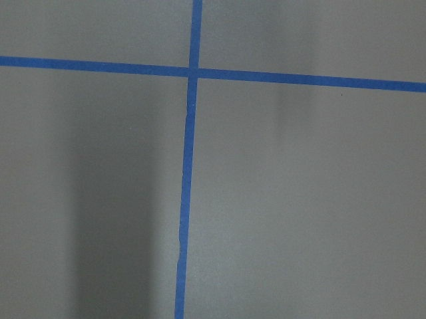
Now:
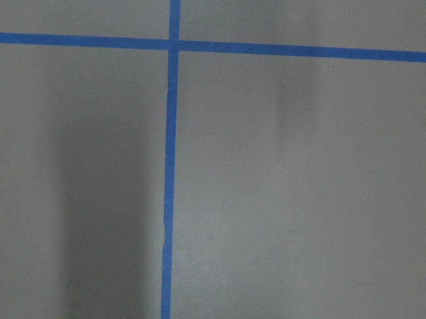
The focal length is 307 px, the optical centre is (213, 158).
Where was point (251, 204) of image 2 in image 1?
[259, 215]
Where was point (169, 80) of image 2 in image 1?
[188, 104]
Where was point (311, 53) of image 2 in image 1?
[315, 82]
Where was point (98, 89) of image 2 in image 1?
[123, 111]
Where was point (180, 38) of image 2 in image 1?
[199, 67]
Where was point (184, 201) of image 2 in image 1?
[199, 213]
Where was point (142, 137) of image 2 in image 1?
[162, 155]
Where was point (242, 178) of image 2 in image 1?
[252, 192]
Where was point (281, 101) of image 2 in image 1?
[288, 124]
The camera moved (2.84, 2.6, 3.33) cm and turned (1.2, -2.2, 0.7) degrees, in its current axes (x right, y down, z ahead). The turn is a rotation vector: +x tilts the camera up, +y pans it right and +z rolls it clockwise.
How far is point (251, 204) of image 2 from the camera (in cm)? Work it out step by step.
Match in image 1: (259, 215)
Lens distortion: small
With the camera's turn undone = (259, 215) rotated by (-1.2, 2.2, -0.7) degrees = (272, 221)
Disparity in x = 272 − 251 = 21 px
Pixels from centre = 272 − 213 = 59 px
Depth = (focal length × move right − pixels from centre × move ahead) / disparity = (307 × 2.84 − 59 × 3.33) / 21 = (871.88 − 196.47) / 21 = 675.41 / 21 = 32.2 cm
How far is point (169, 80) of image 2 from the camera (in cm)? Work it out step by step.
Match in image 1: (188, 104)
Lens distortion: small
With the camera's turn undone = (188, 104) rotated by (-1.2, 2.2, -0.7) degrees = (199, 111)
Disparity in y = 111 − 80 = 31 px
Pixels from centre = 111 − 158 = -47 px
Depth = (focal length × move down − pixels from centre × move ahead) / disparity = (307 × 2.6 − (-47) × 3.33) / 31 = (798.2 − (-156.51)) / 31 = 954.71 / 31 = 30.8 cm
